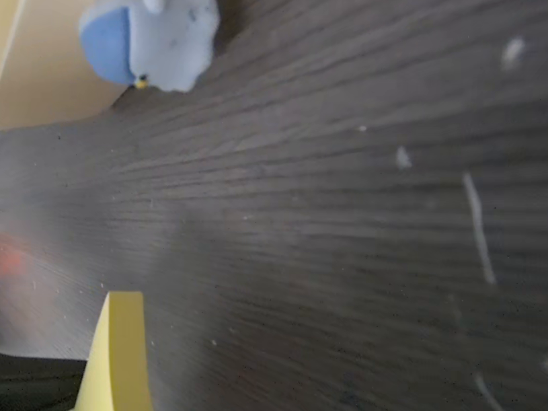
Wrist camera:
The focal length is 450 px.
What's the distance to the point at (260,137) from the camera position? Estimated at 4.8 inches.
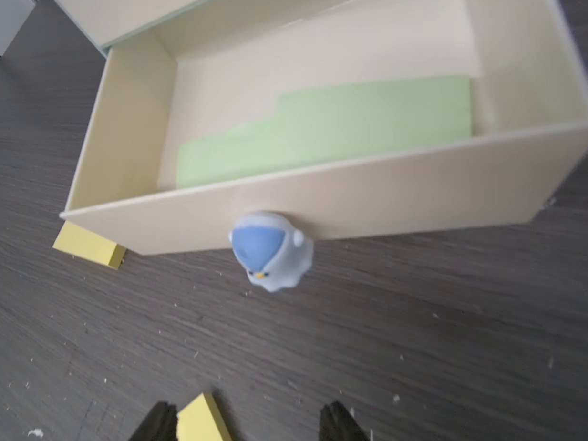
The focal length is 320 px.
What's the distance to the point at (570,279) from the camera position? Estimated at 6.1 inches.
